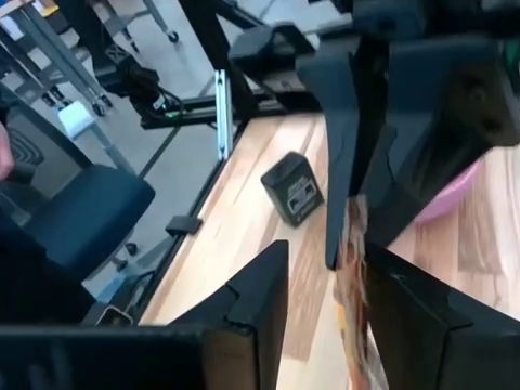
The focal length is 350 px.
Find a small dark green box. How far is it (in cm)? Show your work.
Location: (289, 183)
Endpoints: (272, 201), (314, 177)
Size in pixels = sqrt((314 - 272)**2 + (201 - 177)**2) = 48 px
Physical size ~ 6.1 cm
Distance from the camera = focal length * physical size / size in pixels = 350 * 6.1 / 48 = 44.5 cm
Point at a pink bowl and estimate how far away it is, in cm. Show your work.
Location: (453, 196)
Endpoints: (426, 221), (481, 167)
Size in pixels = sqrt((481 - 426)**2 + (221 - 167)**2) = 77 px
Physical size ~ 7.7 cm
Distance from the camera = focal length * physical size / size in pixels = 350 * 7.7 / 77 = 35.0 cm
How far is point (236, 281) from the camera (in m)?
0.08
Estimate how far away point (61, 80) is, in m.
3.06
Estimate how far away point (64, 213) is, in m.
1.24
